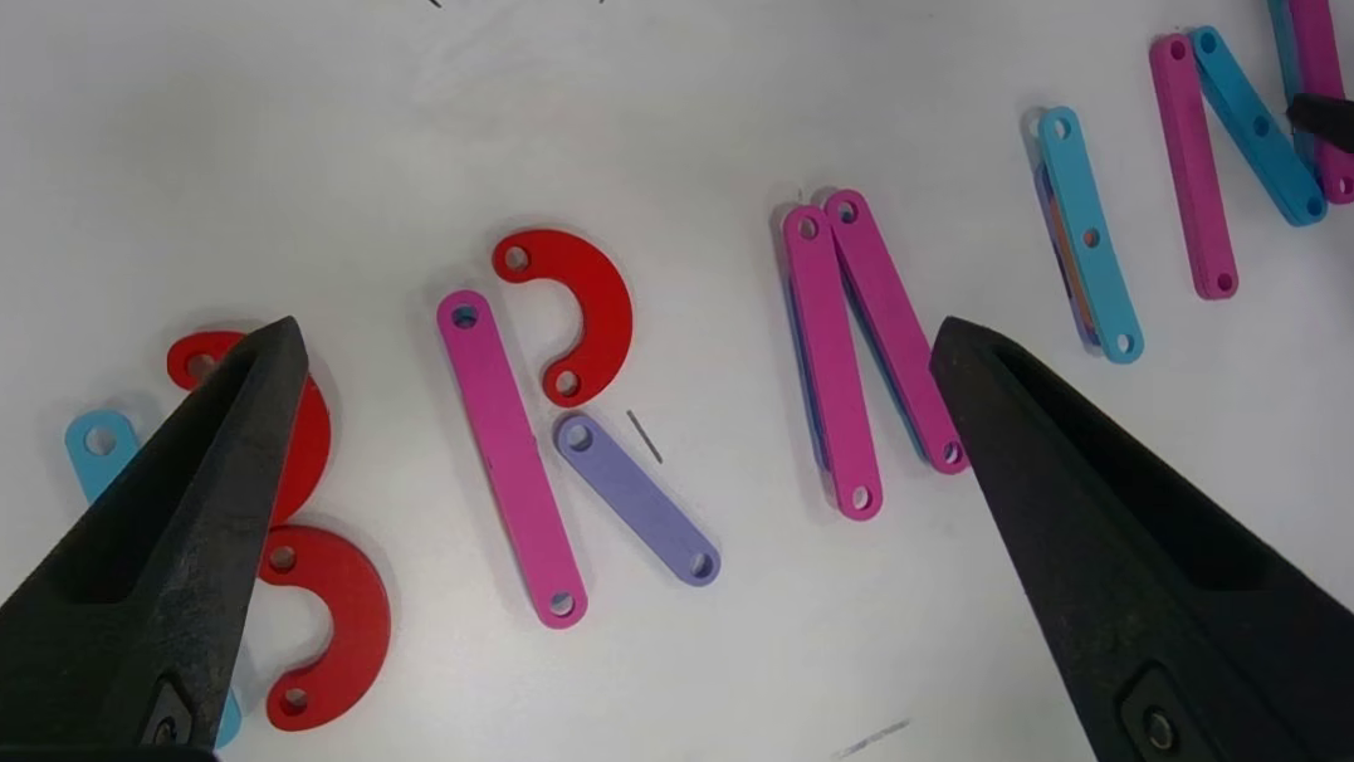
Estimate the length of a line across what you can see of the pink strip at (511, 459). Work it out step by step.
Actual size ~ 13.2 cm
Opposite edges: (455, 292), (567, 627)
Apparent size = sqrt((567 - 455)**2 + (627 - 292)**2) = 353 px
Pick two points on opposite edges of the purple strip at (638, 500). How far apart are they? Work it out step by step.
Actual size ~ 9.1 cm
Opposite edges: (559, 417), (713, 579)
Apparent size = sqrt((713 - 559)**2 + (579 - 417)**2) = 224 px
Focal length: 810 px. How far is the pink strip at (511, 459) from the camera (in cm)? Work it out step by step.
Distance from the camera = focal length * actual size / apparent size = 810 * 13.2 / 353 = 30.3 cm
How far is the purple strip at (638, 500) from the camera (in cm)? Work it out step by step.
Distance from the camera = focal length * actual size / apparent size = 810 * 9.1 / 224 = 32.9 cm
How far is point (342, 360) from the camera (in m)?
0.293
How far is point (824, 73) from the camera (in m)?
0.341
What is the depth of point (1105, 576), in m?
0.086
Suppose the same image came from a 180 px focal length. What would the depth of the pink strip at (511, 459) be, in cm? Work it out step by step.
Distance from the camera = focal length * actual size / apparent size = 180 * 13.2 / 353 = 6.7 cm
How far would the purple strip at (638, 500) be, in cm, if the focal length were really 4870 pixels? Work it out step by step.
Distance from the camera = focal length * actual size / apparent size = 4870 * 9.1 / 224 = 197.8 cm
